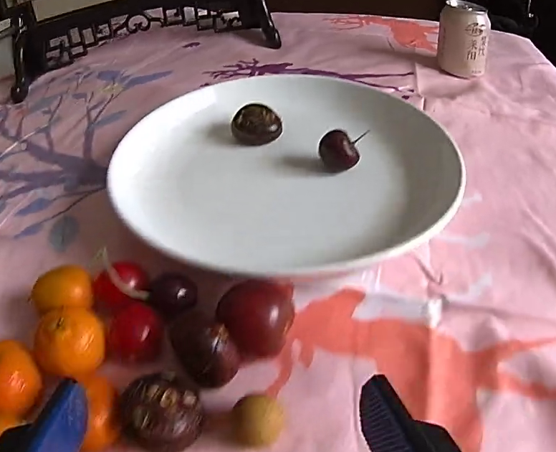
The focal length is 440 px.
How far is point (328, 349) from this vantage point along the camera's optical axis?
0.741 feet

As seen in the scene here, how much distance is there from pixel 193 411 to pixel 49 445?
0.11 metres

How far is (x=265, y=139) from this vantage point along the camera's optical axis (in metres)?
0.36

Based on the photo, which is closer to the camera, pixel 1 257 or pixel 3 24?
pixel 1 257

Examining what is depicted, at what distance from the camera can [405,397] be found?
0.20 m

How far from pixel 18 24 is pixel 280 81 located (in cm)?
43.7

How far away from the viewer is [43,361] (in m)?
0.20

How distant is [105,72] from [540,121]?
53.9 cm

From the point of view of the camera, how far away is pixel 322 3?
1.16 metres

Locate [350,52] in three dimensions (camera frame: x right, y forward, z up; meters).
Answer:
(0.100, 0.553, 0.231)

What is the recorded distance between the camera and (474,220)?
0.29 m

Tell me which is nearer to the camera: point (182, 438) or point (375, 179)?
point (182, 438)

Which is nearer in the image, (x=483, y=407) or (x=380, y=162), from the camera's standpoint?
(x=483, y=407)

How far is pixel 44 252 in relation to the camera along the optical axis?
11.42 inches

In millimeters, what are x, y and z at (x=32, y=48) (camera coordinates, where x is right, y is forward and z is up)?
(-358, 553, 279)

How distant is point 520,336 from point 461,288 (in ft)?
0.16

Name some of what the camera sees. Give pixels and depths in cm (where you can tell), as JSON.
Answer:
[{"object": "plate", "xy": [420, 224]}, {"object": "brown fruit", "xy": [256, 125], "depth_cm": 35.6}, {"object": "cherry", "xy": [337, 150], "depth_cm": 33.0}]

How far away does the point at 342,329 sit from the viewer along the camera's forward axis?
23.5 cm
